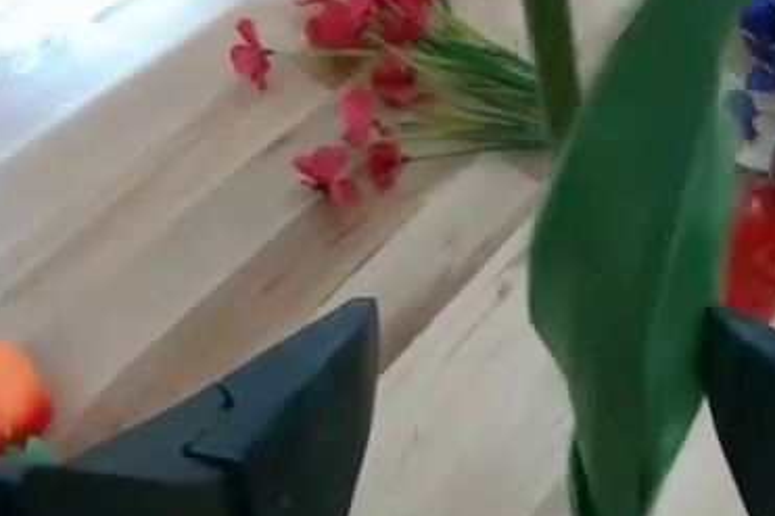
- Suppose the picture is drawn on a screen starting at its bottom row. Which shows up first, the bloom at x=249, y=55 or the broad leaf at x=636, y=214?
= the broad leaf
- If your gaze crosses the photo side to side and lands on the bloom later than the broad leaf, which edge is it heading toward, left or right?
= left
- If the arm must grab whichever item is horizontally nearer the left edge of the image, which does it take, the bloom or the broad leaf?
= the bloom
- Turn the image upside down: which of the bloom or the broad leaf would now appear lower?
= the bloom
